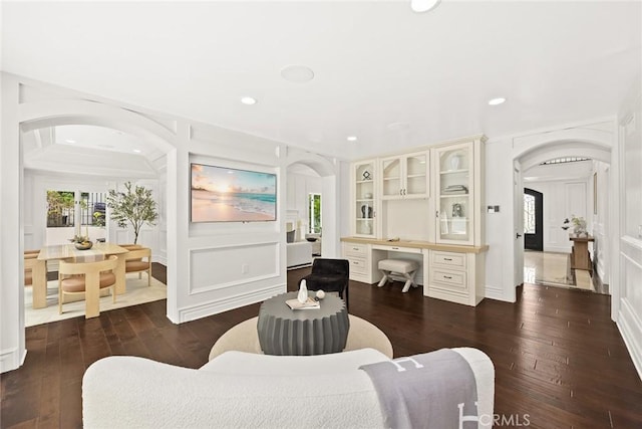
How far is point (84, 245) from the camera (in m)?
4.426
